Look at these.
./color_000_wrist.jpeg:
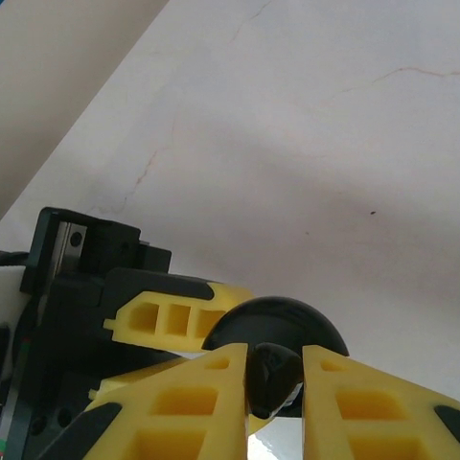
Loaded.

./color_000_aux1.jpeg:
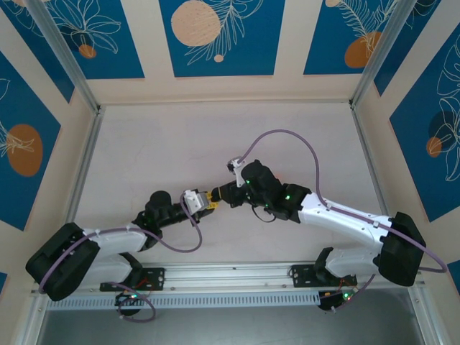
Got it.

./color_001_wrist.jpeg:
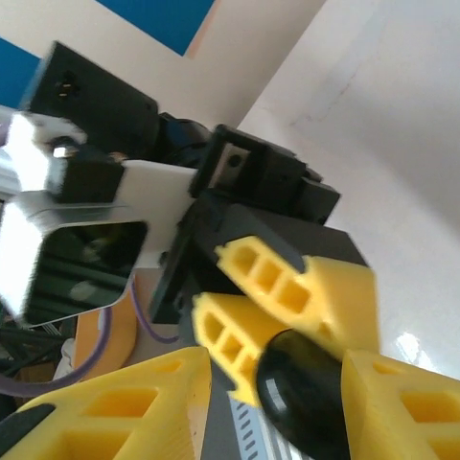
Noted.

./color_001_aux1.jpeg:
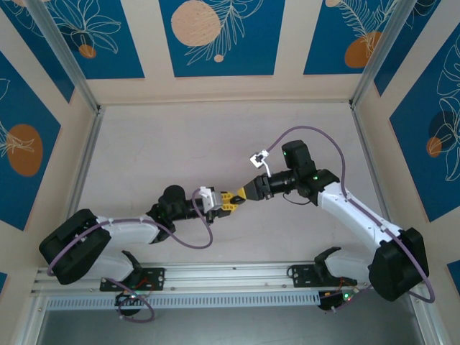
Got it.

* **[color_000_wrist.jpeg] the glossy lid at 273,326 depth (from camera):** 11 centimetres
